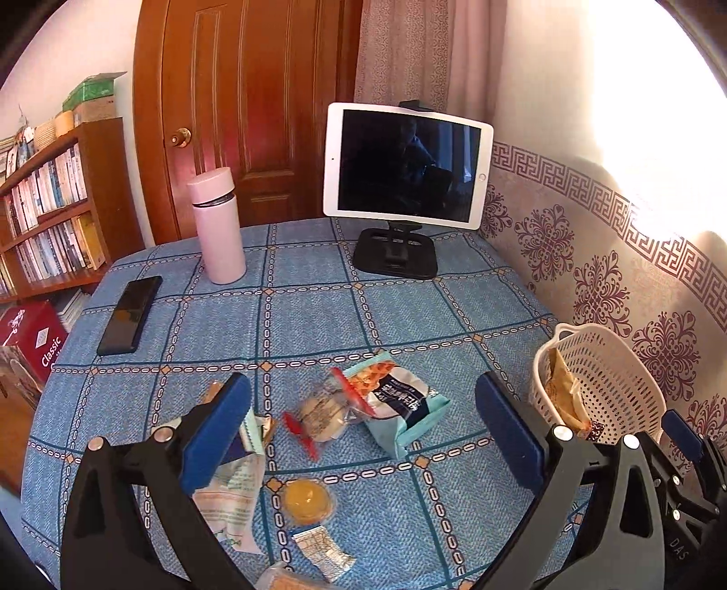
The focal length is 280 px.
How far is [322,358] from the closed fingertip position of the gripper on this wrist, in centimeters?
17.3

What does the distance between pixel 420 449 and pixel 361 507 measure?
75 mm

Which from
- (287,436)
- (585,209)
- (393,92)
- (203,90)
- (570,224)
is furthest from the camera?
(203,90)

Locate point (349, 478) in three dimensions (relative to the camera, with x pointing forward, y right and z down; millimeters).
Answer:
(195, -9, 149)

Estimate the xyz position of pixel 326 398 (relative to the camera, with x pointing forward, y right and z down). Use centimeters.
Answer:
(22.2, -2.8, 8.5)

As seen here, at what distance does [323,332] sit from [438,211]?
239 mm

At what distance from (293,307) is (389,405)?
7.52 inches

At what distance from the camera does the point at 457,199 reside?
0.377 meters

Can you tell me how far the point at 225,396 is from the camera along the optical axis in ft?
0.284

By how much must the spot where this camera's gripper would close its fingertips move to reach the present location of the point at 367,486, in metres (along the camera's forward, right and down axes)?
(0.060, 0.006, 0.120)

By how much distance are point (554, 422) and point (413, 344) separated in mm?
183

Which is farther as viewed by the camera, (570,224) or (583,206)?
(570,224)

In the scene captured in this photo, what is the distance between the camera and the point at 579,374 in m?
0.260

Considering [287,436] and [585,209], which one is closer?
[287,436]

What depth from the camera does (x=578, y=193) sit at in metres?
0.317

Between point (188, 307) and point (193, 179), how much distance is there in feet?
0.583

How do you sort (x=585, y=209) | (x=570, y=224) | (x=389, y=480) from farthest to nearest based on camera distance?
(x=570, y=224), (x=585, y=209), (x=389, y=480)

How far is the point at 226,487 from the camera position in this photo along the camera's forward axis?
0.157m

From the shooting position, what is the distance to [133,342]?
0.272 m

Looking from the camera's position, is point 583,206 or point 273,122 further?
point 273,122

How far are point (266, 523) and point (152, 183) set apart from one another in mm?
1103

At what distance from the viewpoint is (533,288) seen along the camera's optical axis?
17.94 inches

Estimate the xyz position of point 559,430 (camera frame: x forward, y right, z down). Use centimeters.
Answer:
(6.3, 6.1, 4.1)

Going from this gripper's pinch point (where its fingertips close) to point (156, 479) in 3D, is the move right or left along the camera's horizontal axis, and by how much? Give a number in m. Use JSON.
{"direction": "left", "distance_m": 0.051}

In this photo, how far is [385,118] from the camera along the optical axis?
32.3cm

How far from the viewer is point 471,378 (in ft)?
0.911

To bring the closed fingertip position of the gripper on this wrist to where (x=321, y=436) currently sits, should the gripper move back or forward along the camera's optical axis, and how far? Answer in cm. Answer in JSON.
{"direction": "forward", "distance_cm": 7.8}
